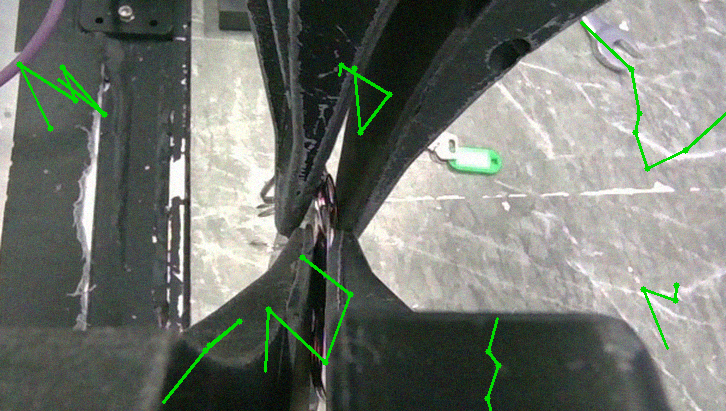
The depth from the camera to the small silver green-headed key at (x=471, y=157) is 44 centimeters.
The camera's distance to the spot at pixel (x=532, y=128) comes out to 47 centimeters.
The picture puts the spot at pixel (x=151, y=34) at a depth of 40 centimeters.
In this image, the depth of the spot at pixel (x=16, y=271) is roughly 33 centimeters.
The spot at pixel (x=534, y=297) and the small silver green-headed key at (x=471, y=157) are 12 centimeters apart.
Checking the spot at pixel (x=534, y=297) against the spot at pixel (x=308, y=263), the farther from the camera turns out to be the spot at pixel (x=534, y=297).
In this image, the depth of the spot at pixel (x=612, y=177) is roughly 48 centimeters.
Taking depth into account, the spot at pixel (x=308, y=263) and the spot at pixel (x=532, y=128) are 40 centimeters apart.
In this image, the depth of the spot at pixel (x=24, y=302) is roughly 33 centimeters.
